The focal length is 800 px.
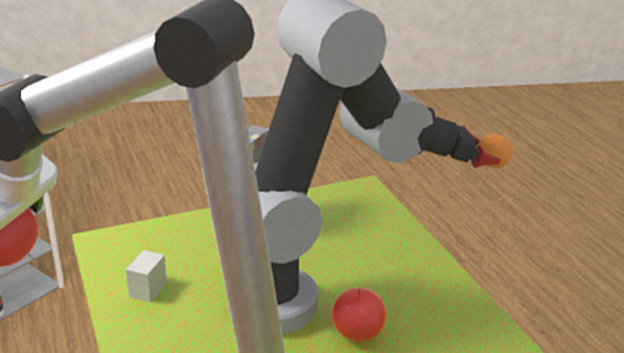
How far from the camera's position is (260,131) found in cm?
139.1

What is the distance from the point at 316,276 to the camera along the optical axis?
1.338 metres

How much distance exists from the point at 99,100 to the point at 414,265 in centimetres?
76.6

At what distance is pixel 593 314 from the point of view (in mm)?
2490

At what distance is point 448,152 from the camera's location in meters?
1.336

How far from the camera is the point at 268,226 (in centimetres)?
111.5

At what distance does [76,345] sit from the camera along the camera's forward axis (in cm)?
234.2

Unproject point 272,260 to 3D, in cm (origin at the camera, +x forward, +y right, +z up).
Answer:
(114.5, -5.7, -12.0)

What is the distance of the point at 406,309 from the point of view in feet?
4.150

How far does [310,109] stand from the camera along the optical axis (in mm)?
1090

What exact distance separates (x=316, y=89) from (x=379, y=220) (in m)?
0.470

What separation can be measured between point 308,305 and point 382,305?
0.114 m

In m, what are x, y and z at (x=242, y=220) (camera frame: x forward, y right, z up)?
(0.768, -0.067, -0.042)

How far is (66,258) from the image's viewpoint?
2721 millimetres

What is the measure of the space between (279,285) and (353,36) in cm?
38.9

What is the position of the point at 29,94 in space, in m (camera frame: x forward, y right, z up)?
(0.751, -0.268, 0.078)
